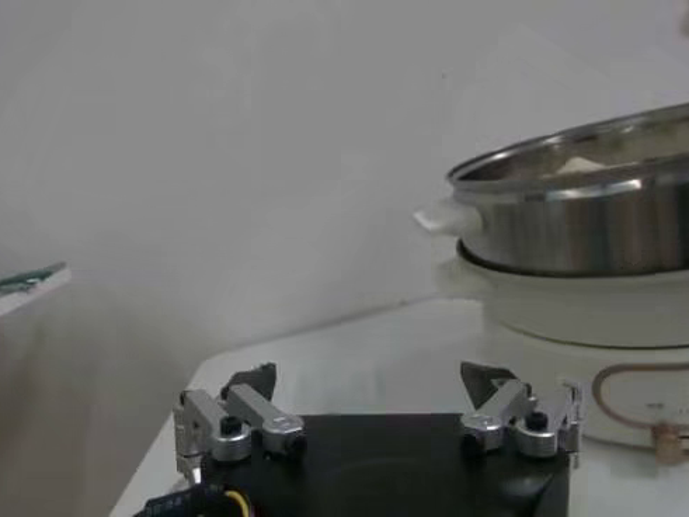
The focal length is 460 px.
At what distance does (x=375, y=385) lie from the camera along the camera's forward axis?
1.740 ft

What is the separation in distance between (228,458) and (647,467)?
319mm

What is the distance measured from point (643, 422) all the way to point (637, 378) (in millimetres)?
34

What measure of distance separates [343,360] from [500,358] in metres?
0.245

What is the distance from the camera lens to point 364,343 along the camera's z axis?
0.648m

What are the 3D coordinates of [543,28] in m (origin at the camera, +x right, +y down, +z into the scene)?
(0.281, -0.323, 0.656)

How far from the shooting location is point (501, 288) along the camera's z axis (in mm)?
376

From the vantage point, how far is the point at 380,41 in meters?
0.661

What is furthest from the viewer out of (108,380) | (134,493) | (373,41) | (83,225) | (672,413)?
(108,380)

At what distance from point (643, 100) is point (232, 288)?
68.0 centimetres

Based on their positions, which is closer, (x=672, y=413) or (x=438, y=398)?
(x=672, y=413)

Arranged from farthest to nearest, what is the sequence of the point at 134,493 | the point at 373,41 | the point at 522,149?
the point at 373,41 > the point at 522,149 > the point at 134,493

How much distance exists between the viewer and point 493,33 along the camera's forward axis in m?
0.658

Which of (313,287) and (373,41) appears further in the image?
(313,287)

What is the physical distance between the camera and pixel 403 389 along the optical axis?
505mm

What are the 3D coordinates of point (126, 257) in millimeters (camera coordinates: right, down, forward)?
(-348, -1, 735)

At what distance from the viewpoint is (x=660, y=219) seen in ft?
0.922

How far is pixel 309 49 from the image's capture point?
665 mm

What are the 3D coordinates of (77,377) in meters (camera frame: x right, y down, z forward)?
(-0.457, 0.203, 0.782)

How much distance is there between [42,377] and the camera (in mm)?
782

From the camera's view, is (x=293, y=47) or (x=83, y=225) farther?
(x=83, y=225)

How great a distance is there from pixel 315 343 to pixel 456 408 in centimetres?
29.0

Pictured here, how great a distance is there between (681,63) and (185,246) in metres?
0.777
